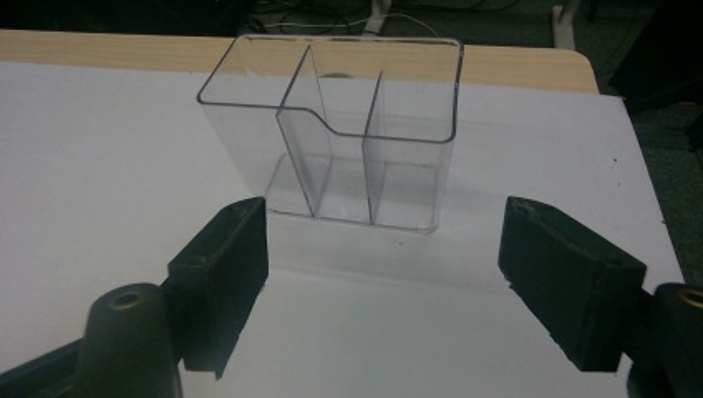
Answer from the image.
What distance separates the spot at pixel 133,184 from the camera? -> Roughly 29.1 centimeters from the viewpoint.
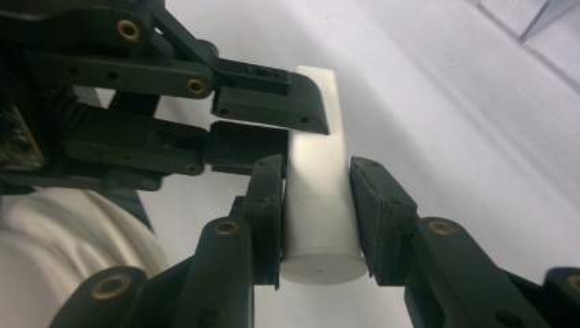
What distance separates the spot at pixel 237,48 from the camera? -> Roughly 21.3 centimeters from the viewpoint.
